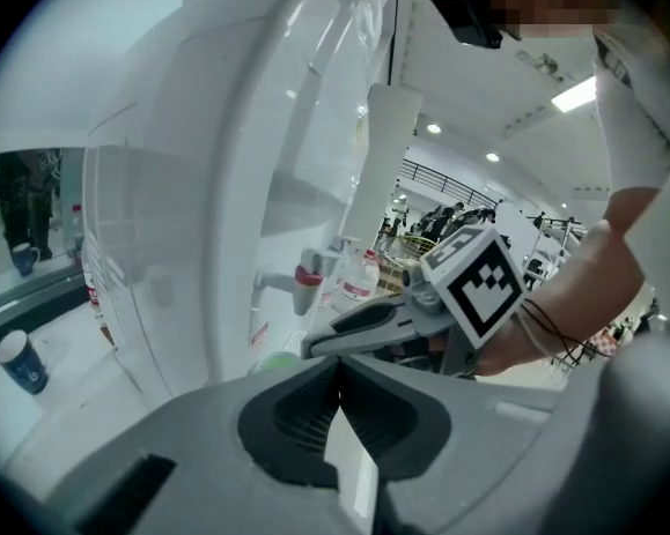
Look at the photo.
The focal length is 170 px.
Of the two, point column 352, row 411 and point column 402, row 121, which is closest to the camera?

Point column 352, row 411

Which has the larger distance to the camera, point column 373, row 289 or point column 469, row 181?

Point column 469, row 181

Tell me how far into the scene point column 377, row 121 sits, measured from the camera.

1145 millimetres

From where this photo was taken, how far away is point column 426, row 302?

126 millimetres

